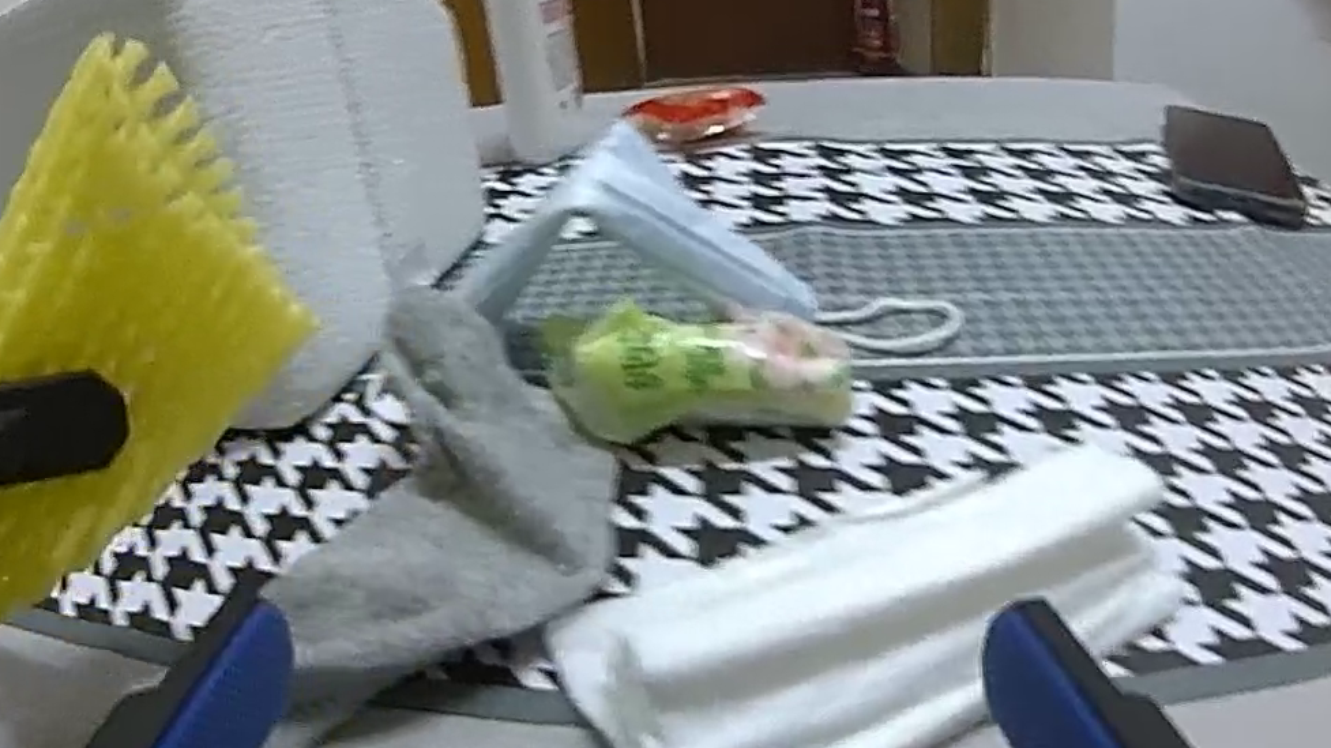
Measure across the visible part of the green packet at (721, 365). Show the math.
Real size ≈ 8.1 cm
Opposite edges: (549, 382), (849, 353)
Size in pixels = √((849 - 549)² + (382 - 353)²) = 301 px
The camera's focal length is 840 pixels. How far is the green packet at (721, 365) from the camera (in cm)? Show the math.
Depth = focal length · real size / size in pixels = 840 · 8.1 / 301 = 22.6 cm
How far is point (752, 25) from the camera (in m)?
3.676
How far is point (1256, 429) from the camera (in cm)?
20.0
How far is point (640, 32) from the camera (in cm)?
378.0
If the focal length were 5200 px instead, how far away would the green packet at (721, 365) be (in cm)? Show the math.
Depth = focal length · real size / size in pixels = 5200 · 8.1 / 301 = 139.9 cm
